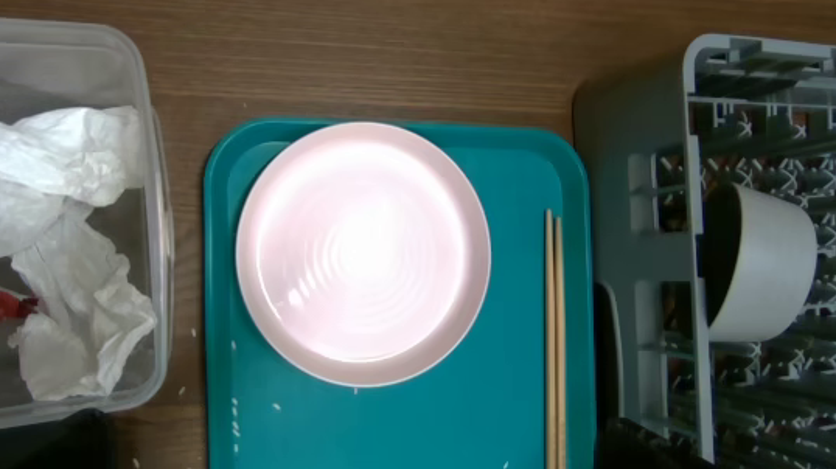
[request] The large pink plate @ (365, 252) remains still. In the picture, must the teal tray @ (407, 458) travel down or up to get to it?
[reply] up
[request] Is the large pink plate @ (365, 252) narrow enough to fit between fingers that open to 9 cm? (Y/N)
[reply] N
